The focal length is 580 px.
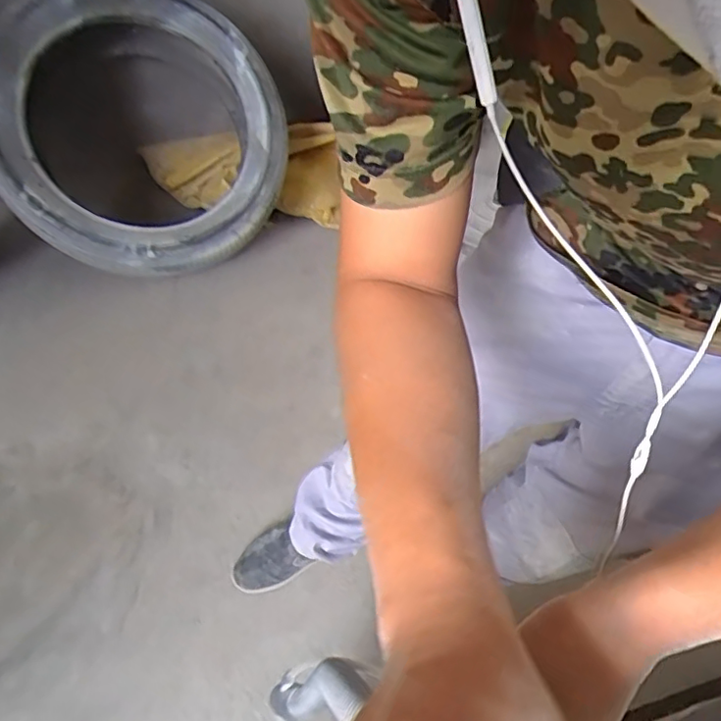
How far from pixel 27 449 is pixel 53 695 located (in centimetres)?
43.8

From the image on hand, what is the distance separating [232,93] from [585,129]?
4.546 feet

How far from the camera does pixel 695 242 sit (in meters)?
0.31

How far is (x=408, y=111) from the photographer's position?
296mm

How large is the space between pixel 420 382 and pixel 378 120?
13.9 centimetres

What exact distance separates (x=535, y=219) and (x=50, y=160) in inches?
52.52

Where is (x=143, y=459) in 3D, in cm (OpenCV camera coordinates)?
(-43.7, 20.3, 123.1)

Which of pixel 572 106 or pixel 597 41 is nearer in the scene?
pixel 597 41

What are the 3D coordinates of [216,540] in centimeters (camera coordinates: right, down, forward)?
(-27.1, 34.4, 113.6)

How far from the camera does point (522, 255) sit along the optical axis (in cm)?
53.3

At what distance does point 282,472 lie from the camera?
1262 millimetres

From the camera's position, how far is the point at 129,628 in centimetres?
102.6

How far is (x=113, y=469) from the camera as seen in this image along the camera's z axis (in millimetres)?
1204

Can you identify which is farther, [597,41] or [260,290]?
[260,290]

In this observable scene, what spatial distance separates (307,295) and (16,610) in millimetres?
871

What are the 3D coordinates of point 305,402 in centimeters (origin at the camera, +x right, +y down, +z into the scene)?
(-12.1, 9.7, 134.6)

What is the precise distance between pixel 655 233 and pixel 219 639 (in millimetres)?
983

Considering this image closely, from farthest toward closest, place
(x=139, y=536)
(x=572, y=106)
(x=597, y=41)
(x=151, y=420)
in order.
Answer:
(x=151, y=420) → (x=139, y=536) → (x=572, y=106) → (x=597, y=41)

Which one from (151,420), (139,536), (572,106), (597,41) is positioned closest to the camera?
(597,41)

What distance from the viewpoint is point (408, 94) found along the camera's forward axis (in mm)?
297

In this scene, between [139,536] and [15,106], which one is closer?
[139,536]

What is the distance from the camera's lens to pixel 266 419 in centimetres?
131.8

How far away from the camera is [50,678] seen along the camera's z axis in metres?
0.98
